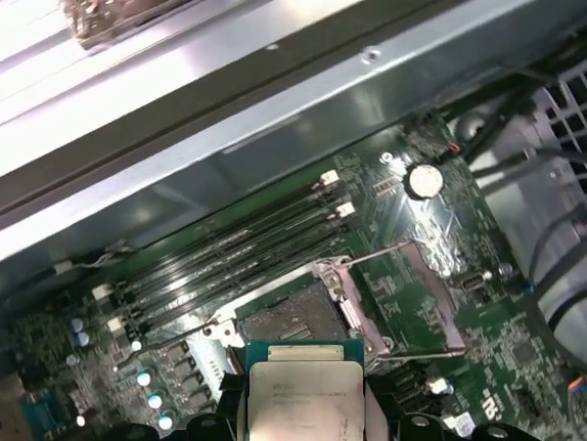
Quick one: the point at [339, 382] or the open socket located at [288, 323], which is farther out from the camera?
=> The open socket located at [288, 323].
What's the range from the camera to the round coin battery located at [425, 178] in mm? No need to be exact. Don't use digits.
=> Two hundred fifty-one millimetres.
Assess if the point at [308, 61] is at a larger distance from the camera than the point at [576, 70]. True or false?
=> False.
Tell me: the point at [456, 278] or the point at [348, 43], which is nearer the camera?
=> The point at [348, 43].
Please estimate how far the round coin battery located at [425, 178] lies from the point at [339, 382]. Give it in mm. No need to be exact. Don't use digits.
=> One hundred forty-eight millimetres.
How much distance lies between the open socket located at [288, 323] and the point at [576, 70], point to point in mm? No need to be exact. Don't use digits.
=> Two hundred eighteen millimetres.
